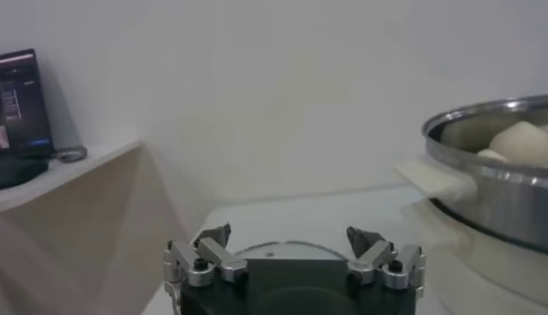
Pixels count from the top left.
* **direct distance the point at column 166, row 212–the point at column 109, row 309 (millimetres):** 445
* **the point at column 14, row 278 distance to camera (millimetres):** 992
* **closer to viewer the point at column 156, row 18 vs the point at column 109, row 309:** point at column 156, row 18
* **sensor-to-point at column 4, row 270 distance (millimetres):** 988
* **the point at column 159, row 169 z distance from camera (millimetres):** 786
